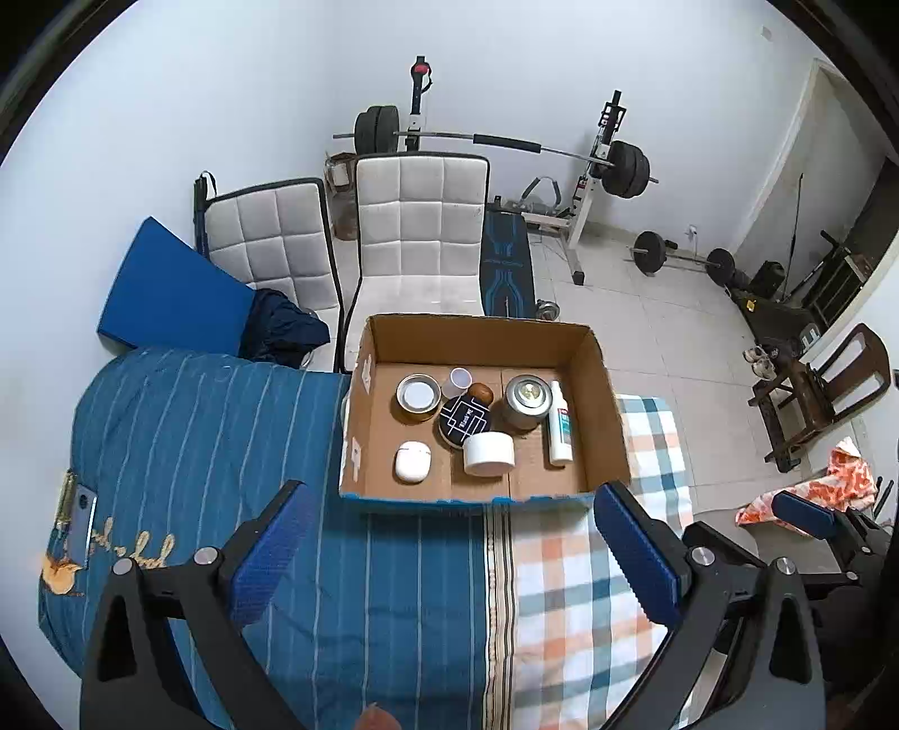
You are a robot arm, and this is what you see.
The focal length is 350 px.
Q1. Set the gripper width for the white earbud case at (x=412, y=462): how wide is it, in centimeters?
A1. approx. 4.7 centimeters

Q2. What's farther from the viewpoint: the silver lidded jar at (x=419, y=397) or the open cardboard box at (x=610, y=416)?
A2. the silver lidded jar

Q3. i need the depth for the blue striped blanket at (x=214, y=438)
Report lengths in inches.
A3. approx. 17.0 inches

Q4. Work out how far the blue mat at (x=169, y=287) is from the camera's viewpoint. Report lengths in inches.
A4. approx. 22.6 inches

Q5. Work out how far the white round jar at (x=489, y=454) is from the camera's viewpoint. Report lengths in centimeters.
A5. approx. 41.0 centimeters

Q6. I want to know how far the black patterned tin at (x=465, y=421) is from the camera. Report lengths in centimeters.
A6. approx. 46.2 centimeters

